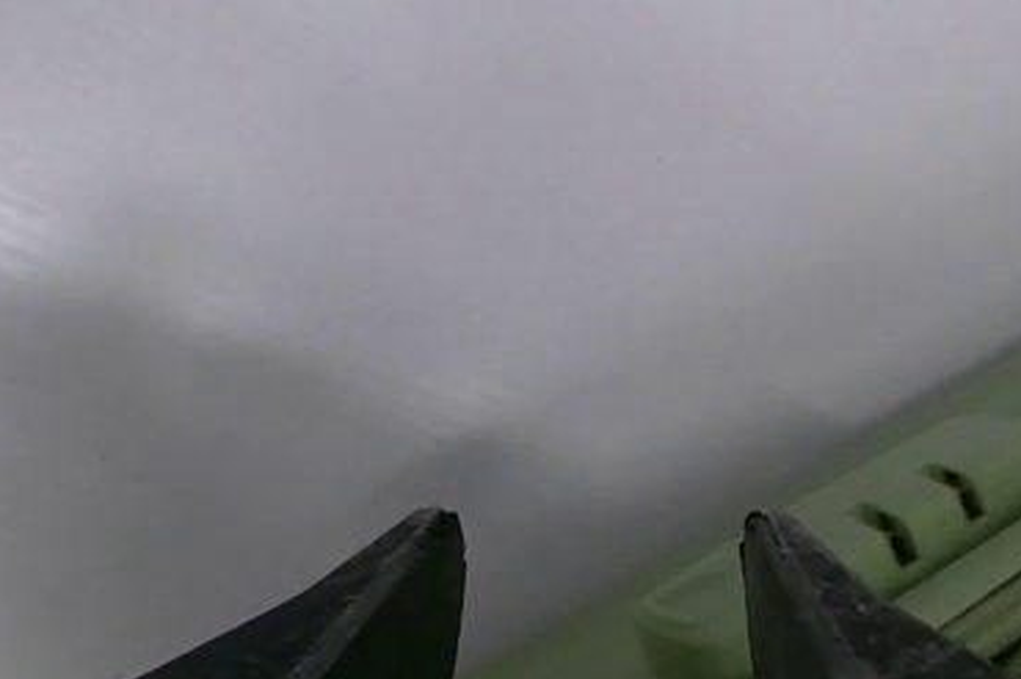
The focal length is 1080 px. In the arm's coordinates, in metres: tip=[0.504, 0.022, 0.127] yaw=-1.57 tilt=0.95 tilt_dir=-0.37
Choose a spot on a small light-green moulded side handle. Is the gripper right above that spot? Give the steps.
Small light-green moulded side handle: pixel (859, 539)
Where the gripper would land: (408, 471)
Error right in the picture ≈ 0.057 m
Error up in the picture ≈ -0.008 m
Picture right, in the arm's axes = (cos(yaw), sin(yaw)) = (cos(-1.57), sin(-1.57)) = (0.001, -1.000)
Picture up, in the arm's axes = (-sin(yaw), cos(yaw)) = (1.000, 0.001)
Move = error right × picture right + error up × picture up = 0.057 × (0.001, -1.000) + (-0.008) × (1.000, 0.001) = (-0.008, -0.057) m
Target = tip + move = (0.504, 0.022) + (-0.008, -0.057) = (0.496, -0.035) m
Length of the move = √((-0.008)² + (-0.057)²) = 0.058 m
Lined up (within 0.02 m)? 0.058 ≥ 0.02, so no
